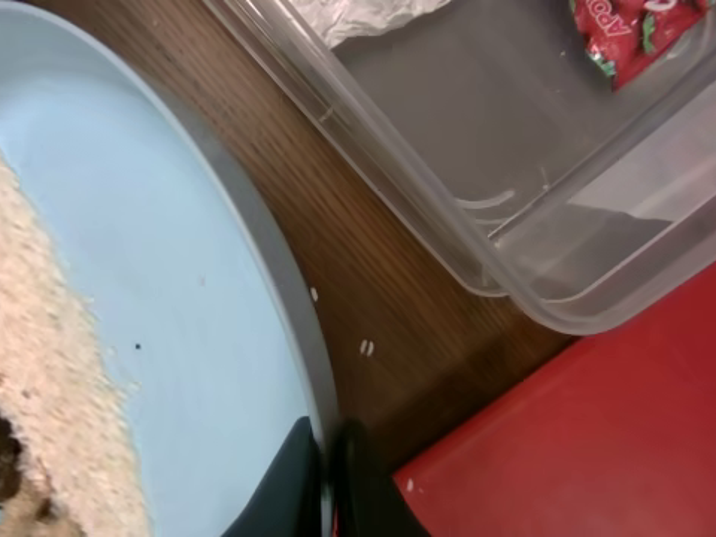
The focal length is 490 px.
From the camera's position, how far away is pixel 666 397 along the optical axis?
10.37 inches

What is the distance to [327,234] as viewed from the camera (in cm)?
23.3

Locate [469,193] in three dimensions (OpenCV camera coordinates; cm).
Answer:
(5.2, -3.5, 23.0)

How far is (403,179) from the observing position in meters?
0.229

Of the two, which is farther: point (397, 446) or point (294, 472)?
point (397, 446)

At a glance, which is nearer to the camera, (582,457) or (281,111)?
(281,111)

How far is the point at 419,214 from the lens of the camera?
0.765 feet

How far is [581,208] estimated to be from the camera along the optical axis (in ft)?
0.782

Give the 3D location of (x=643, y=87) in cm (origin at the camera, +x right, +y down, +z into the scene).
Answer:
(13.5, -8.6, 23.4)

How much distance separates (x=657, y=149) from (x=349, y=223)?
15.3cm

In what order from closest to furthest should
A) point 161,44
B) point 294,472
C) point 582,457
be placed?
1. point 294,472
2. point 161,44
3. point 582,457

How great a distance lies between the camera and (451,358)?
0.249 metres

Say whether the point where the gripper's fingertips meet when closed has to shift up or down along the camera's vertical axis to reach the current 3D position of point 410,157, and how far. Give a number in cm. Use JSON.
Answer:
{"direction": "up", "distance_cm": 8.6}

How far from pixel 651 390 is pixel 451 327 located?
0.376 feet

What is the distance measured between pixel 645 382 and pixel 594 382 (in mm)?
28

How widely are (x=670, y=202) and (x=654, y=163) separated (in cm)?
2.2

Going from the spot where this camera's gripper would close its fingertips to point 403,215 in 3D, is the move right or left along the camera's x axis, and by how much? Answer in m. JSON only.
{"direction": "right", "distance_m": 0.027}

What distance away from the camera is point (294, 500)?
0.062 metres

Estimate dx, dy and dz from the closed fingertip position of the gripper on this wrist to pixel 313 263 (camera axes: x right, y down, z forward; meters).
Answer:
(-0.016, -0.037, 0.139)

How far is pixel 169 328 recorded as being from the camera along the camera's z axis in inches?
4.68

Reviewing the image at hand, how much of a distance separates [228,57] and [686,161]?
225mm

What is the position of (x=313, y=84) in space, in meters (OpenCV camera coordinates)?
(-0.020, -0.084, 0.221)

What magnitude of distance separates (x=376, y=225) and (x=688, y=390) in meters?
0.190

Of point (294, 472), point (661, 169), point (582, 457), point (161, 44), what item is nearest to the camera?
point (294, 472)

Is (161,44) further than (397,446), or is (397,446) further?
(397,446)

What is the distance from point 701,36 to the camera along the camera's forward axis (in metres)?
0.235

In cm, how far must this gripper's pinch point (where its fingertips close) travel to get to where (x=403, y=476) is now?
17.8
